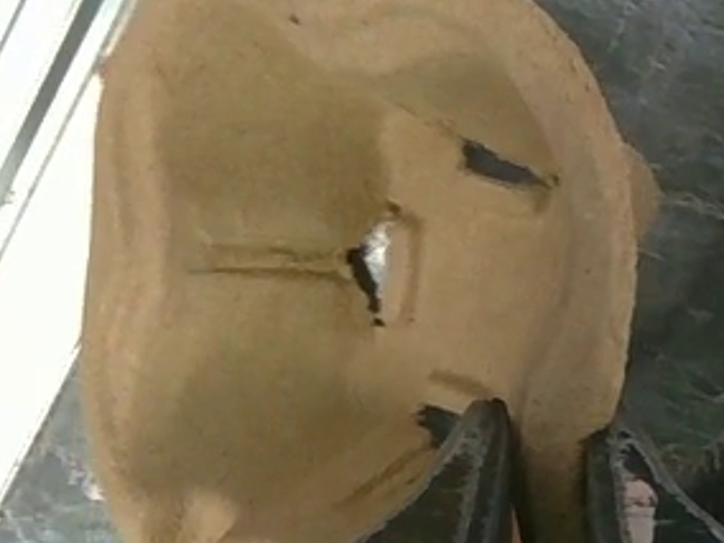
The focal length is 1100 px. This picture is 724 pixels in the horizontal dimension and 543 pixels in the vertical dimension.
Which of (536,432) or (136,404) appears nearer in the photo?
(536,432)

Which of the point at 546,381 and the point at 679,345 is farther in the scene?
the point at 679,345

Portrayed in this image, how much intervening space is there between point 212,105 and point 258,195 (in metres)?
0.02

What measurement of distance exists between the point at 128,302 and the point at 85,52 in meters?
0.08

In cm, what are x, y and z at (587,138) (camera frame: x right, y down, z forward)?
(2.7, -1.6, 13.0)

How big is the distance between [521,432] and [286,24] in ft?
0.20

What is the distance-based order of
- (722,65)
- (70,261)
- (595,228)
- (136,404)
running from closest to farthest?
(595,228) → (136,404) → (722,65) → (70,261)

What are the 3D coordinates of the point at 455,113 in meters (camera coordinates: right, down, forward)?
(0.014, -0.023, 0.165)

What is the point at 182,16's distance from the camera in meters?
0.15

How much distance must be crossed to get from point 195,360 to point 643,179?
76 millimetres

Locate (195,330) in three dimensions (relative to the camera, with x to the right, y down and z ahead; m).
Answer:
(-0.023, 0.009, 0.168)

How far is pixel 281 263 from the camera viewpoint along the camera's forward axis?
17.6 cm

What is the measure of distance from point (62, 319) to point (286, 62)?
0.289 feet

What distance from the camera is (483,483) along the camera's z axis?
11.3cm

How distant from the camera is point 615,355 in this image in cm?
13.1

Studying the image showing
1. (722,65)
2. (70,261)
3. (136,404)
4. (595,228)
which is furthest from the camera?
(70,261)

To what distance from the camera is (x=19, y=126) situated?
0.23m

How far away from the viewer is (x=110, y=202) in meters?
0.16

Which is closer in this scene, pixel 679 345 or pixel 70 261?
pixel 679 345

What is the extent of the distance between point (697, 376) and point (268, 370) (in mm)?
80

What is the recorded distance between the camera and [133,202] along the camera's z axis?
16.1cm

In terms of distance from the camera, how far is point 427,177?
17.7cm

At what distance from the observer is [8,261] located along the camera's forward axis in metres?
0.23
